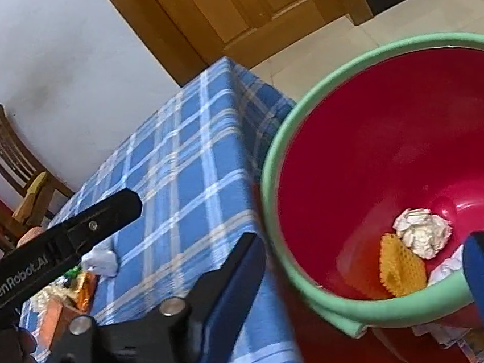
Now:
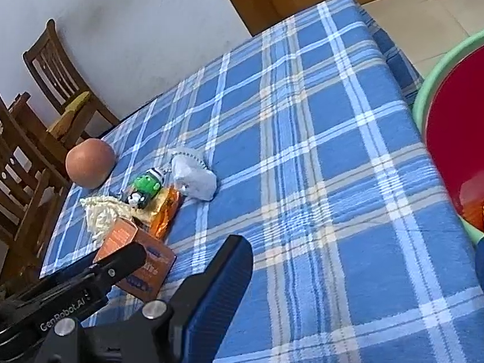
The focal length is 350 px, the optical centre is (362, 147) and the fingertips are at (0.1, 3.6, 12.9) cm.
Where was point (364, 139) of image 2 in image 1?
[208, 211]
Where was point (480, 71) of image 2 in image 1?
[334, 117]
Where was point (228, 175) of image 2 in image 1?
[126, 252]
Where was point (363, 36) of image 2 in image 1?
[225, 104]
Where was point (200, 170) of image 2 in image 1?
[102, 251]
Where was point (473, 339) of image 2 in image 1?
out of view
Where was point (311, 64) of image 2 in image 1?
[185, 140]
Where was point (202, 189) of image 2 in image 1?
[106, 267]
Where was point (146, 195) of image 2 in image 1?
[69, 277]
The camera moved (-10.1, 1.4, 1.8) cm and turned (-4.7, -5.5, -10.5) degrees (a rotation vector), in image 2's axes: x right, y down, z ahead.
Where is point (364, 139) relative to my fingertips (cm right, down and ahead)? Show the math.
In image 1: (208, 211)
Lens distortion: too large to triangulate
Depth by eye ≈ 24.5 cm
Right of the camera = (x - centre x) * depth / focal length = (364 - 362) * 24.5 / 350 = 0.1 cm
Down from the camera = (y - centre y) * depth / focal length = (139 - 147) * 24.5 / 350 = -0.6 cm
From the fingertips = (right, down, depth) - fingertips = (0.1, -0.6, 24.5) - (0.1, 3.6, 12.9) = (0.0, -4.2, 11.6) cm
Between the fingers? no
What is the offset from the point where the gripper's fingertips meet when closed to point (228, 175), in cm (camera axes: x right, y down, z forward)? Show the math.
In image 1: (126, 252)
Lens distortion: too large to triangulate
Depth by eye ≈ 28.1 cm
Right of the camera ≈ -11.3 cm
Down from the camera ≈ 2.4 cm
From the fingertips = (right, down, depth) - fingertips = (-11.3, 2.4, 28.1) - (0.1, 3.6, 12.9) = (-11.4, -1.2, 15.2) cm
Between the fingers? no
